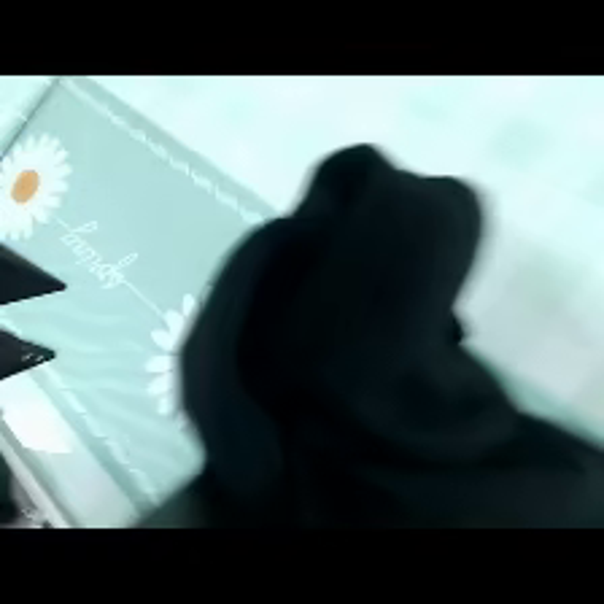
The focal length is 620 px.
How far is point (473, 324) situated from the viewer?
1.345ft

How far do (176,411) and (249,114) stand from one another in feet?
0.885

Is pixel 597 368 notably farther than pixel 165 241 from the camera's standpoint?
No

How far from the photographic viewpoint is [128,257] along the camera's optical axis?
22.73 inches

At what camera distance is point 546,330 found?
15.24 inches

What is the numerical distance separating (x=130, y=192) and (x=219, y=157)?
100mm

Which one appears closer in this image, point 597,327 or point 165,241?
point 597,327

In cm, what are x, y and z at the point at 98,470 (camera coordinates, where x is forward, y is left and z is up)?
(53.3, 14.1, -11.6)

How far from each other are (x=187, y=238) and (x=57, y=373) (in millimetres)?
179

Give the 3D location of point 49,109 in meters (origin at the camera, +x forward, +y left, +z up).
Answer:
(0.686, 0.235, 0.251)

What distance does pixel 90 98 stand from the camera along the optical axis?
2.161 feet

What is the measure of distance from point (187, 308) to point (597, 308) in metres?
0.309

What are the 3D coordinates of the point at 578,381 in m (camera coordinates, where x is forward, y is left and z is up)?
(0.371, -0.189, -0.028)

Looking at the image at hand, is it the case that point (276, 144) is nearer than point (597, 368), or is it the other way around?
point (597, 368)

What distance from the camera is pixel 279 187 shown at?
20.36 inches

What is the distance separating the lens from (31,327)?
61.6 centimetres

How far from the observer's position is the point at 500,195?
1.388 ft

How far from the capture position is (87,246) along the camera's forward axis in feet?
1.990

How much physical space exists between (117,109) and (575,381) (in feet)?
1.643

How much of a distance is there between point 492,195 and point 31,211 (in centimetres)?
46.9

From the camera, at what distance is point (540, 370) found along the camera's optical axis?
383 mm
